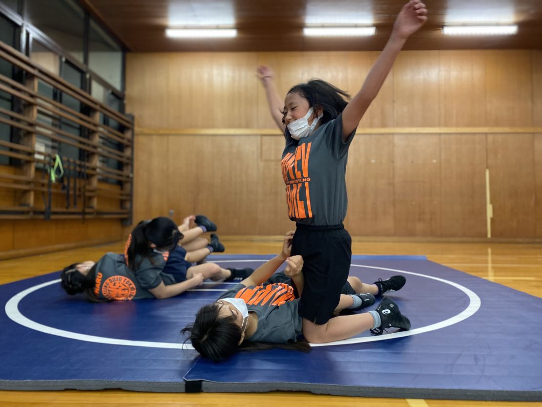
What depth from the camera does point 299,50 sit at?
9023 mm

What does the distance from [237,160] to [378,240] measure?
3.89 meters

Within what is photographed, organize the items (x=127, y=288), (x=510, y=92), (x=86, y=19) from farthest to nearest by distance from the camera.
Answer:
(x=510, y=92)
(x=86, y=19)
(x=127, y=288)

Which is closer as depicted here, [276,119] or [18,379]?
[18,379]

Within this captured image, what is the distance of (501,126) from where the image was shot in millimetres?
8711

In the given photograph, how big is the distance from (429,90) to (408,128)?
106cm

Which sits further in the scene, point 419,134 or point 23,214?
point 419,134

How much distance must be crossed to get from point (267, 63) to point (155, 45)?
2736 mm

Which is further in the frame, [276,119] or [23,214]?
[23,214]

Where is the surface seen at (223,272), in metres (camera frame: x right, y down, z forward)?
(-0.44, 0.63, 3.39)

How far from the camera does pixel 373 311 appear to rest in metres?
1.95

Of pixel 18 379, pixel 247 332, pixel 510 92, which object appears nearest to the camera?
pixel 18 379

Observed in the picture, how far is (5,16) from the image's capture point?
17.2 feet

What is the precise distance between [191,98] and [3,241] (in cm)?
536

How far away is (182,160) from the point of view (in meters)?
9.03

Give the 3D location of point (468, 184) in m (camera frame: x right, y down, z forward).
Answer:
(4.68, -0.44, 8.72)

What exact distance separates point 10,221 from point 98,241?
2.42 meters

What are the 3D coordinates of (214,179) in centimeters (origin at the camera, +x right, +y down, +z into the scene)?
(-139, -58, 899)

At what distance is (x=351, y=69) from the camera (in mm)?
8906

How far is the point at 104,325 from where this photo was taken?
208 cm

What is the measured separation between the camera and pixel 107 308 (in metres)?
2.50

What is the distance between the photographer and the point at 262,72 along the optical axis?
217cm

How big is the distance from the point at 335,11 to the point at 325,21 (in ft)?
1.40
